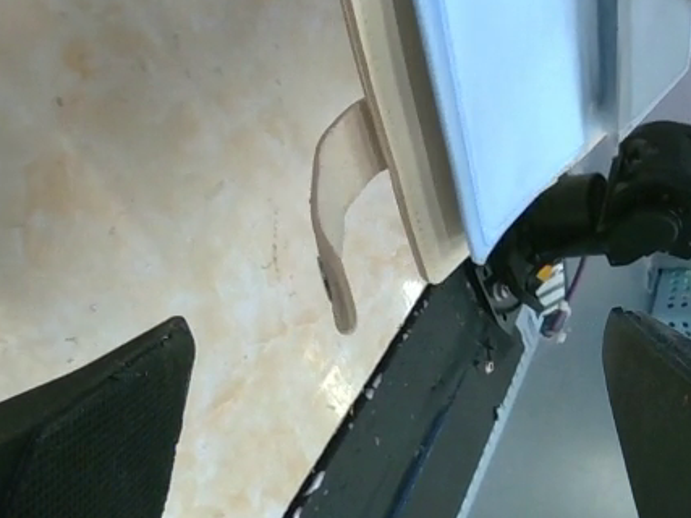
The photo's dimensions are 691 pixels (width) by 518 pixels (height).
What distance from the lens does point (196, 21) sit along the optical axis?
0.992 feet

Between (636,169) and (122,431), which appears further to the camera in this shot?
(636,169)

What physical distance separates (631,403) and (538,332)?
1.417 feet

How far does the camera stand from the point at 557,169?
0.207 m

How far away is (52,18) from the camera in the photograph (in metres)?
0.251

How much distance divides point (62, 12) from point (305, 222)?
0.470 feet

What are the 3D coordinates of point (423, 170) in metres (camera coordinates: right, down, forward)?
(0.020, -0.022, 0.175)

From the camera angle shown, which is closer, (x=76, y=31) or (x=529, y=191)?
(x=529, y=191)

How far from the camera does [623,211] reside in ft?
1.482

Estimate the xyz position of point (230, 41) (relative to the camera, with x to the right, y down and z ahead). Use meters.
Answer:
(-0.051, -0.098, 0.318)

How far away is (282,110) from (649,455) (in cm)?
25.9

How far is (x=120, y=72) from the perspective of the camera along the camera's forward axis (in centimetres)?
27.2

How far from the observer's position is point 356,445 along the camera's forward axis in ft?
1.204

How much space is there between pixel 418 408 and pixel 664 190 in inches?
8.21

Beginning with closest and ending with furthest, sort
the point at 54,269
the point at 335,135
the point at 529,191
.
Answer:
the point at 335,135 → the point at 529,191 → the point at 54,269

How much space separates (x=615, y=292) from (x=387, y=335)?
1.360 ft

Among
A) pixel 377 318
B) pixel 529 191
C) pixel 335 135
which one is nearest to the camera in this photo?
pixel 335 135

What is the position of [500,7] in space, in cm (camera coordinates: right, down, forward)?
(3.7, -6.0, 16.3)

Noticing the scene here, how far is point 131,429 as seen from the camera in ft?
0.374

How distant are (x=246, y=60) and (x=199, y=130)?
0.046 meters

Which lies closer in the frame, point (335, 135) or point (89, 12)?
point (335, 135)

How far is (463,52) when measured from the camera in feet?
0.525

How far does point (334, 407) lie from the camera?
35.7 cm
